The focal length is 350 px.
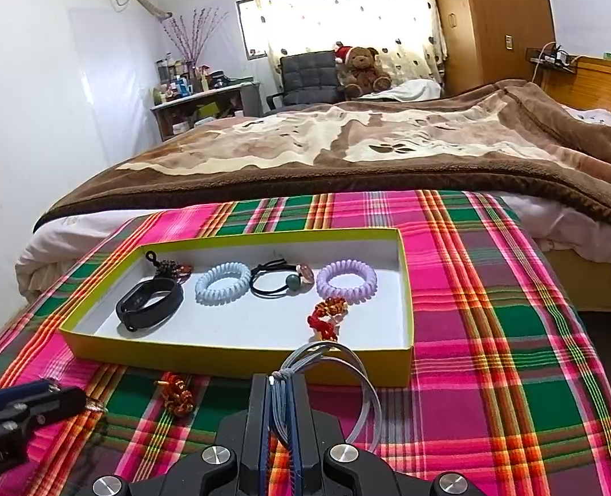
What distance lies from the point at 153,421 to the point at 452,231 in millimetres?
332

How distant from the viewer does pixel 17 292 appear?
117.3 centimetres

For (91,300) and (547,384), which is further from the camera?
(91,300)

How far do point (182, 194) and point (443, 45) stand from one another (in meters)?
2.378

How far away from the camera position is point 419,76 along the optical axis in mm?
2331

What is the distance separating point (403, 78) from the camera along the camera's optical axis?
237.5 centimetres

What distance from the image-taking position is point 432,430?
16.7 cm

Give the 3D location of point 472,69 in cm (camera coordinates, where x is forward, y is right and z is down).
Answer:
(174.1, 100.3, -109.3)

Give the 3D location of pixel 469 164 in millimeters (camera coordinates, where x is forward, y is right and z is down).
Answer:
(559, 287, -153)

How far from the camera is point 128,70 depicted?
2.038 m

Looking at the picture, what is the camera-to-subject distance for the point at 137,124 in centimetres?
215.6

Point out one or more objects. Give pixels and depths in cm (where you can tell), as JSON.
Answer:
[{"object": "plaid cloth", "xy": [505, 381], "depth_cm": 18.5}, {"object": "yellow-green tray", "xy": [243, 356], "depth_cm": 20.1}, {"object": "grey hair tie", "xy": [336, 370]}]

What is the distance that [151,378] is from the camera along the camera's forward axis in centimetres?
22.6

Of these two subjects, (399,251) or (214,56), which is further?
(214,56)

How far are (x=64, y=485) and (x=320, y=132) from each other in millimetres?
1221

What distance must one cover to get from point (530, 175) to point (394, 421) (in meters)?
0.545

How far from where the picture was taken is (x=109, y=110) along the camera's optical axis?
6.148 feet
